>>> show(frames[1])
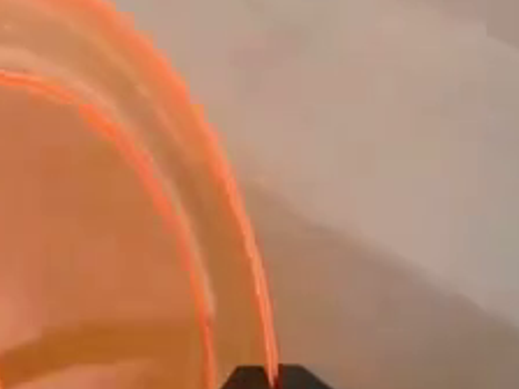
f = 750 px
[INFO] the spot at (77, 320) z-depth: 14.9 centimetres
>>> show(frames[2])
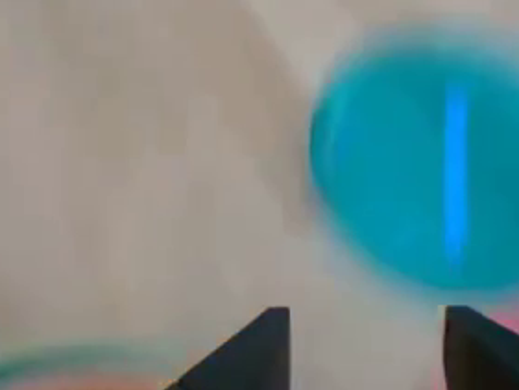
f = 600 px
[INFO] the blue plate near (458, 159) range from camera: 30.9 centimetres
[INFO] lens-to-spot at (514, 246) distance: 28.9 centimetres
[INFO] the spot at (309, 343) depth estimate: 26.7 centimetres
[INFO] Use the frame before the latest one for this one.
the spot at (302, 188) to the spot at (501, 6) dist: 5.0 centimetres
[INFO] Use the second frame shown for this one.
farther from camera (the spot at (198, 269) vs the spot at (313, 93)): the spot at (313, 93)
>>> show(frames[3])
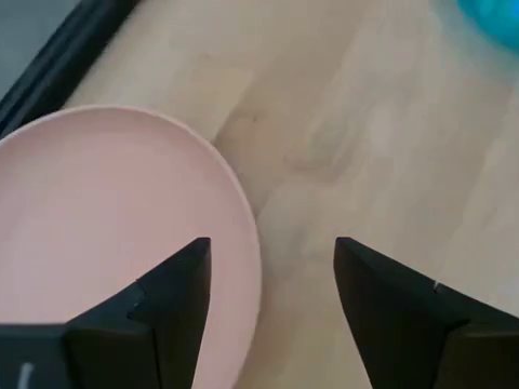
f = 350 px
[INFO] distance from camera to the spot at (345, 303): 9.9 centimetres
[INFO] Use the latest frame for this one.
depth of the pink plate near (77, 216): 20.5 centimetres
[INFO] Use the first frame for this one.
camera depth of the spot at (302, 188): 14.9 centimetres
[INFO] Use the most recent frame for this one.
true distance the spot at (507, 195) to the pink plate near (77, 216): 23.6 centimetres
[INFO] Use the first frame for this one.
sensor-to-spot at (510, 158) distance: 14.2 centimetres
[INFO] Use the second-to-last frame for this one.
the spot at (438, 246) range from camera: 28.7 centimetres
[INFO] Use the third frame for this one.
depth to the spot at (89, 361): 3.7 centimetres
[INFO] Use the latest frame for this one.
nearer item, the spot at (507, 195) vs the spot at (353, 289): the spot at (353, 289)
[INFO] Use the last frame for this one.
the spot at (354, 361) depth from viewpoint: 16.2 centimetres
